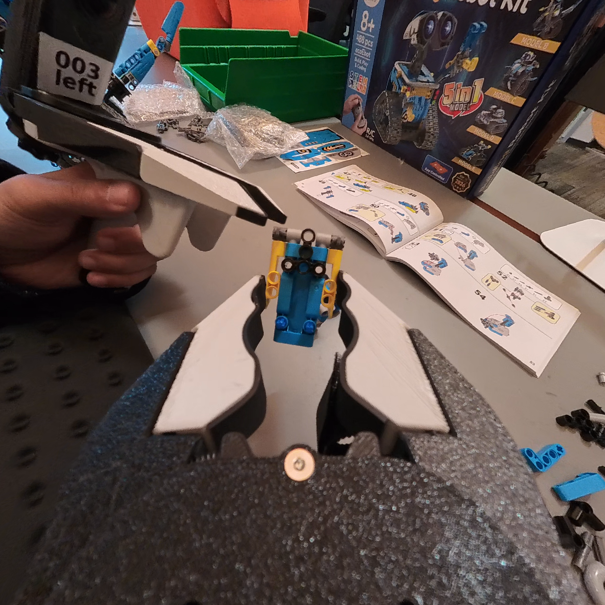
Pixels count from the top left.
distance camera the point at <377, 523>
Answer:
0.044 m.
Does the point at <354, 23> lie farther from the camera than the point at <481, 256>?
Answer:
Yes.
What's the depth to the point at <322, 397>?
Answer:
0.201 m.
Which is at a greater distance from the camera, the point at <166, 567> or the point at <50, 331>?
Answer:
The point at <50, 331>.
